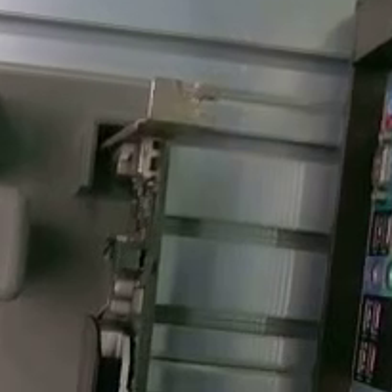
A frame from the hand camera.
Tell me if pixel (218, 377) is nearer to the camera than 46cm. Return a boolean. True
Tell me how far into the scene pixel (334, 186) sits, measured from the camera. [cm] Approximately 35.5cm.
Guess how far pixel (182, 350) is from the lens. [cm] 33.7cm or so.
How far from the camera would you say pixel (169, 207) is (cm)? 34.1cm or so.
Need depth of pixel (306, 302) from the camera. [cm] 34.8cm, roughly.
